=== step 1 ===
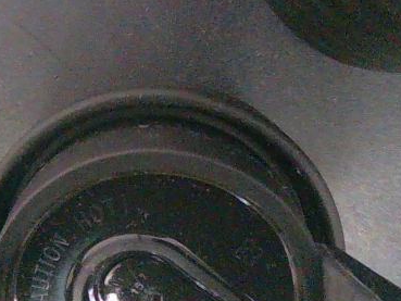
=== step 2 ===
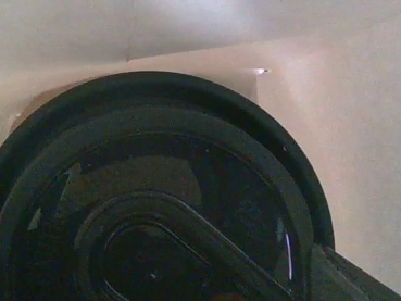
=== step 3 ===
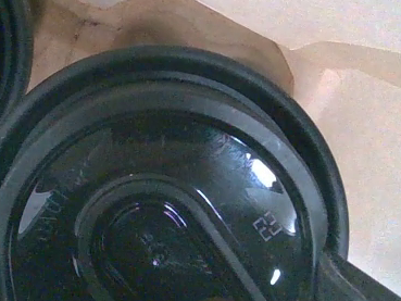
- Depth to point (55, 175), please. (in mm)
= 84
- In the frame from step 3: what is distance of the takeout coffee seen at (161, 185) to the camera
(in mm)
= 86
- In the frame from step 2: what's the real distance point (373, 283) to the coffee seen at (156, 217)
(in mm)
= 45
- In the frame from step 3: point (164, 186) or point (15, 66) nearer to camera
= point (164, 186)
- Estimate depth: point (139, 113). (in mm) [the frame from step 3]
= 85
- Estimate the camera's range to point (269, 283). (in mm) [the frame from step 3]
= 91
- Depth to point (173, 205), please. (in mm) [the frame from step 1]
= 85
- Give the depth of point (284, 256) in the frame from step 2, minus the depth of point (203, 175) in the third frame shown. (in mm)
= 21
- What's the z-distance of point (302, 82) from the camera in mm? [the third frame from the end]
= 127
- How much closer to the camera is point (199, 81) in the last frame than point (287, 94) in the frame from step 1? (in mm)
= 30
